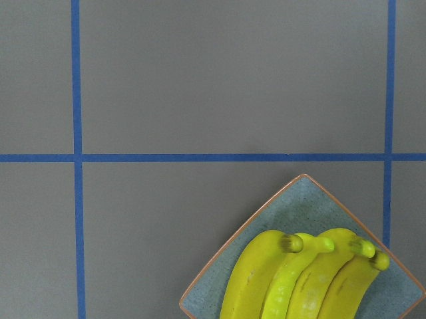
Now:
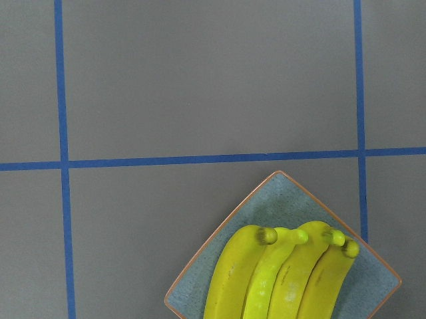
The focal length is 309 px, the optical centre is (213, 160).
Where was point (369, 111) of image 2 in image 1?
[398, 114]
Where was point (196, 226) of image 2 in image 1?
[212, 227]
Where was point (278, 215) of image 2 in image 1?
[300, 220]
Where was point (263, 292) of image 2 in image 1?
[281, 299]
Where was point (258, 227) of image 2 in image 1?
[281, 233]
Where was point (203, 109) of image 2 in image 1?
[224, 105]
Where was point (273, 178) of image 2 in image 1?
[297, 181]
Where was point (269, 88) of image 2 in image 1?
[295, 85]
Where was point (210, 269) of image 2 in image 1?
[227, 273]
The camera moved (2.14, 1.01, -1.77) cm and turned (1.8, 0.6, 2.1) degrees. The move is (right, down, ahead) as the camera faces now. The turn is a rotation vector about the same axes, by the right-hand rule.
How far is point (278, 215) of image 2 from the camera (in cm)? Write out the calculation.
In image 1: (300, 220)
Lens distortion: small
Without the rotation = (300, 220) rotated by (-1.8, -0.6, -2.1) degrees = (299, 227)
Parallax in x = 299 − 278 = 21 px
Pixels from centre = 299 − 213 = 86 px
Depth = (focal length × move right − pixels from centre × move ahead) / parallax = (309 × 2.14 − 86 × (-1.77)) / 21 = (661.26 − (-152.22)) / 21 = 813.48 / 21 = 38.7 cm
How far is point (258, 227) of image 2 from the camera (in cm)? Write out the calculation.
In image 1: (281, 233)
Lens distortion: small
Without the rotation = (281, 233) rotated by (-1.8, -0.6, -2.1) degrees = (281, 241)
Parallax in x = 281 − 258 = 23 px
Pixels from centre = 281 − 213 = 68 px
Depth = (focal length × move right − pixels from centre × move ahead) / parallax = (309 × 2.14 − 68 × (-1.77)) / 23 = (661.26 − (-120.36)) / 23 = 781.62 / 23 = 34.0 cm
